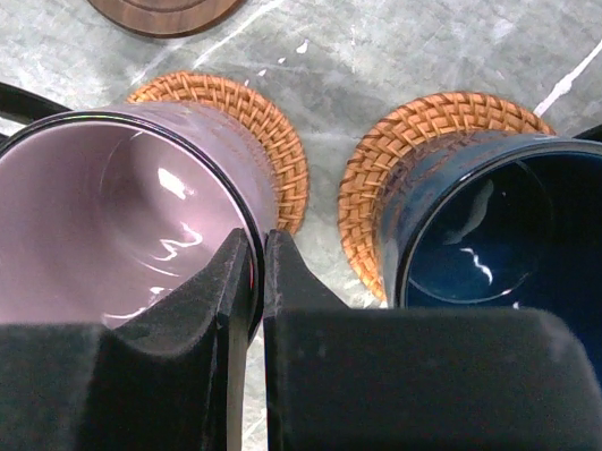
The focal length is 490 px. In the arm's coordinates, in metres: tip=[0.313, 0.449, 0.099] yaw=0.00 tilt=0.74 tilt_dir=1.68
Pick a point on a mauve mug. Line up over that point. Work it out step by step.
Mauve mug: pixel (98, 214)
Where the gripper would land: (285, 194)
Error right in the picture ≈ -0.069 m
Error up in the picture ≈ -0.002 m
Picture right, in the arm's axes = (cos(yaw), sin(yaw)) = (cos(0.00), sin(0.00)) = (1.000, 0.000)
Picture up, in the arm's axes = (-sin(yaw), cos(yaw)) = (0.000, 1.000)
Move = error right × picture right + error up × picture up = -0.069 × (1.000, 0.000) + (-0.002) × (0.000, 1.000) = (-0.069, -0.002) m
Goal = tip + move = (0.313, 0.449) + (-0.069, -0.002) = (0.244, 0.447) m
Length of the move = √((-0.069)² + (-0.002)²) = 0.069 m
Lined up before moving (within 0.02 m)? 0.069 ≥ 0.02, so no
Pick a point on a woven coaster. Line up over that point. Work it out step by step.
Woven coaster: pixel (272, 134)
Where the gripper would land: (285, 194)
Error right in the picture ≈ -0.006 m
Error up in the picture ≈ 0.027 m
Picture right, in the arm's axes = (cos(yaw), sin(yaw)) = (cos(0.00), sin(0.00)) = (1.000, 0.000)
Picture up, in the arm's axes = (-sin(yaw), cos(yaw)) = (0.000, 1.000)
Move = error right × picture right + error up × picture up = -0.006 × (1.000, 0.000) + 0.027 × (0.000, 1.000) = (-0.006, 0.027) m
Goal = tip + move = (0.313, 0.449) + (-0.006, 0.027) = (0.307, 0.476) m
Length of the move = √((-0.006)² + 0.027²) = 0.028 m
Lined up before moving (within 0.02 m)? 0.028 ≥ 0.02, so no
